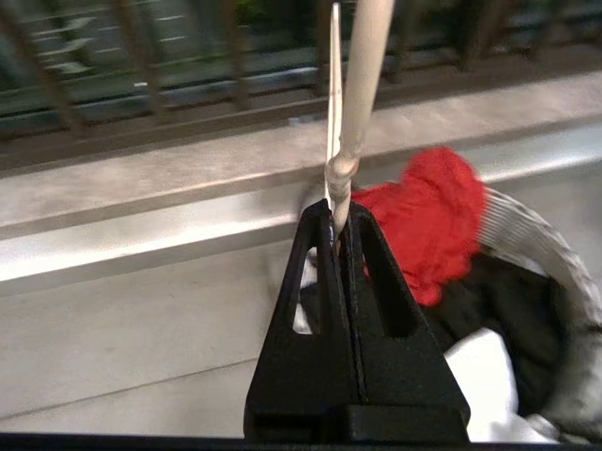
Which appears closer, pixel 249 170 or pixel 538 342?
pixel 538 342

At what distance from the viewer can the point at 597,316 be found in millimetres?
488

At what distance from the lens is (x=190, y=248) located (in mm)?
862

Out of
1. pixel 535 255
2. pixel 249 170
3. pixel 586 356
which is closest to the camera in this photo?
pixel 586 356

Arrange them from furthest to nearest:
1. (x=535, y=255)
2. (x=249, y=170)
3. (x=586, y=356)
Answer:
(x=249, y=170), (x=535, y=255), (x=586, y=356)

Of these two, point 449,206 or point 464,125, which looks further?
point 464,125

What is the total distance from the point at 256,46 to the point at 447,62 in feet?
1.115

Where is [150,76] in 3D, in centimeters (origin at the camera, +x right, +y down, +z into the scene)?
(-21.1, -20.9, 57.0)

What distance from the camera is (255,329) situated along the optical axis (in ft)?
2.712

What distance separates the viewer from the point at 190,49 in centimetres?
59.0

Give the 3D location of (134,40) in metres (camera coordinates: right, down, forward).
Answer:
(-0.214, -0.237, 0.520)

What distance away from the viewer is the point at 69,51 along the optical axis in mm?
544

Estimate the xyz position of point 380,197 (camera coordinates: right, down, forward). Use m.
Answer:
(0.106, -0.038, 0.555)

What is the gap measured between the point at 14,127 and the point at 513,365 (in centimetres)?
78.3

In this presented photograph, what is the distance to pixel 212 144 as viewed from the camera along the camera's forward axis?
0.699 meters

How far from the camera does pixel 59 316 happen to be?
84.2cm

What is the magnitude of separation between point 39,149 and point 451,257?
0.630 m

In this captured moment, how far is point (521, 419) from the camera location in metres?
0.420

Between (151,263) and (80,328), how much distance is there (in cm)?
19.1

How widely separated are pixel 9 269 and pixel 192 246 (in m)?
0.352

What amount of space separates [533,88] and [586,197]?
37.4 cm

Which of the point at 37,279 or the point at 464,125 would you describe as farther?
the point at 37,279

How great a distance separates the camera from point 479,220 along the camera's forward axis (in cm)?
52.9
